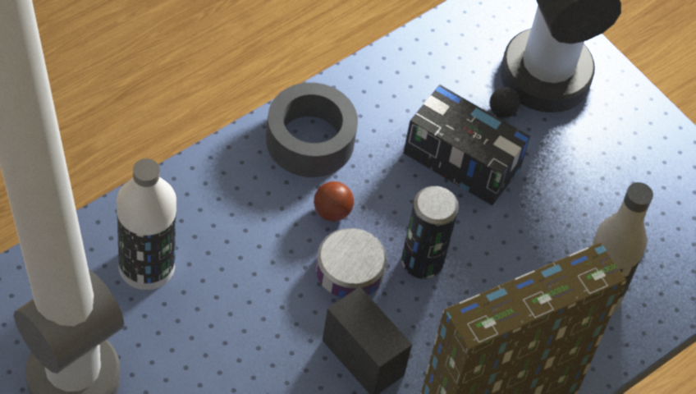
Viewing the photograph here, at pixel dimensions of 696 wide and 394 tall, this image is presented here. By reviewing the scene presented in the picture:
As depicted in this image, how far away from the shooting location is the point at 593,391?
213.0 centimetres

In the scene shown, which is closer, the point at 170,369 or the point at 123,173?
the point at 170,369

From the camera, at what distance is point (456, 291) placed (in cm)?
218.8

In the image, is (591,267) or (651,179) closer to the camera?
(591,267)

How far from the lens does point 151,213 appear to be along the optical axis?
2.02m

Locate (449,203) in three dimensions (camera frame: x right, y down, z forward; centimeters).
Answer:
(11.9, 0.8, 209.6)

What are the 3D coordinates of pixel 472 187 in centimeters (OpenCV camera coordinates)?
(15.7, -1.2, 225.8)

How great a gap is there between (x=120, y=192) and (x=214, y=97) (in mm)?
1060

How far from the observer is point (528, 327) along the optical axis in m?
1.87

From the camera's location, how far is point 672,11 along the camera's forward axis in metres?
3.29

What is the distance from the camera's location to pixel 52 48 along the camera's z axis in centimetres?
311.4

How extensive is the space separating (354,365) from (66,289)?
39.0 centimetres

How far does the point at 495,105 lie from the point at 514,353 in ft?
1.63

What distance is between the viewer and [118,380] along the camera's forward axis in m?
2.05

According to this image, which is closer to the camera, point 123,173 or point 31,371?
point 31,371

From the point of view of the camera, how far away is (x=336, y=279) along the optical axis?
214.2cm

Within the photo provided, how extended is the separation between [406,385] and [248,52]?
116.9cm
